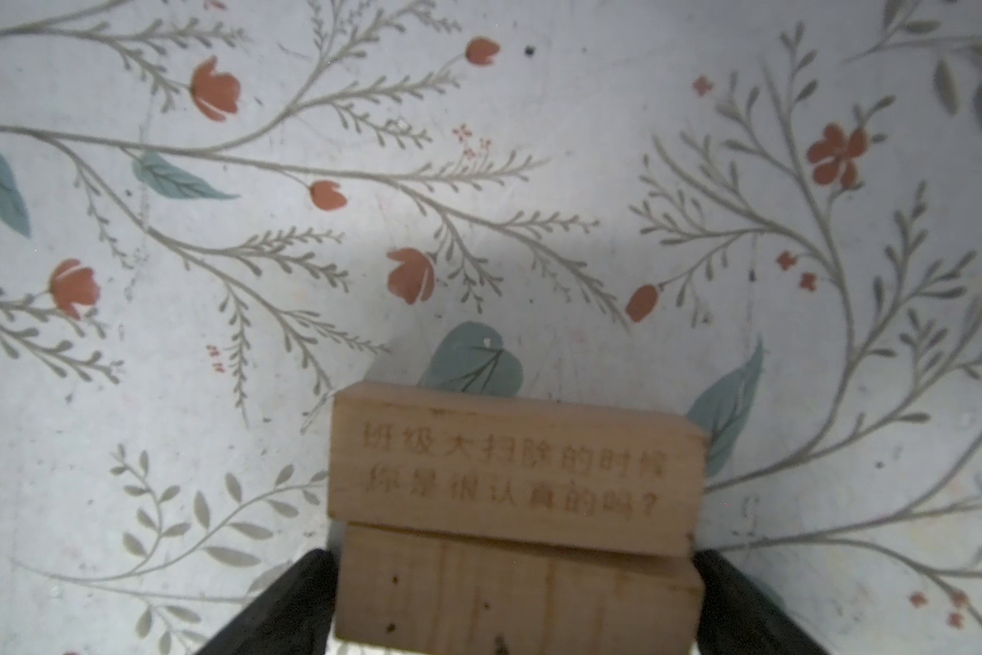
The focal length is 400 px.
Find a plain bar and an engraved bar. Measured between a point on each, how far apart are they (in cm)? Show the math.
Plain bar: pixel (515, 603), depth: about 8.1 cm
Engraved bar: pixel (515, 473), depth: about 7.9 cm
Difference across the image: about 2.6 cm
Depth difference = 8.1 - 7.9 = 0.2 cm
Straight-line distance = sqrt(difference across the image^2 + depth difference^2) = sqrt(2.6^2 + 0.2^2) = 2.6 cm
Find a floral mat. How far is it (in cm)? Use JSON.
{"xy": [152, 308], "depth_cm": 9.1}
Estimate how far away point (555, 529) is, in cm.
8.0
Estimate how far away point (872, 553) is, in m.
0.095
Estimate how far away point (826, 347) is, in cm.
9.0
